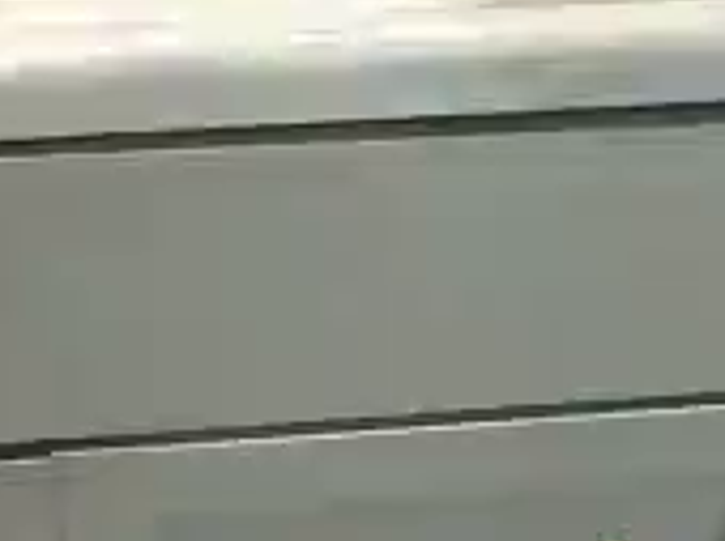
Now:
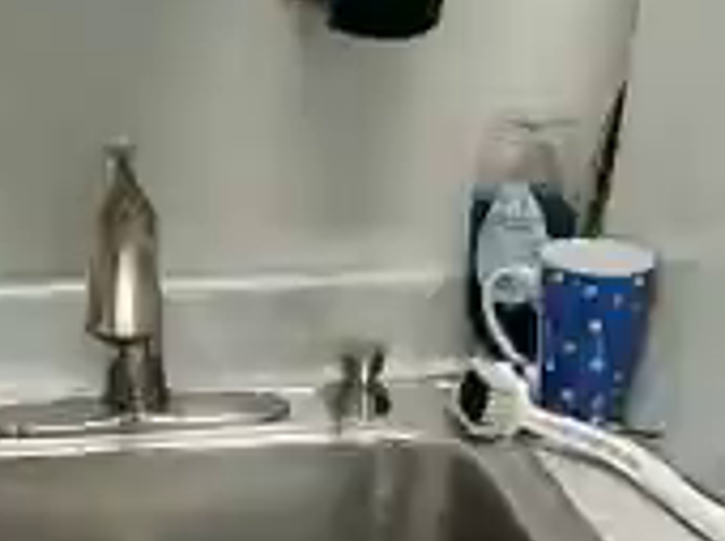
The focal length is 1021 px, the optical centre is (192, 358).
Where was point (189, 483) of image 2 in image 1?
out of view
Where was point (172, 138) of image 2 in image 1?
out of view
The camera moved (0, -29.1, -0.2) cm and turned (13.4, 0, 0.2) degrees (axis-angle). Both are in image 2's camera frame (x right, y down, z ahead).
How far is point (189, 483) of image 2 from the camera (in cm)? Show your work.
In image 1: out of view, so can't triangulate
Depth by eye ≈ 84.4 cm
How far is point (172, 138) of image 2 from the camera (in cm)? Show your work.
In image 1: out of view, so can't triangulate
Depth by eye ≈ 89.2 cm
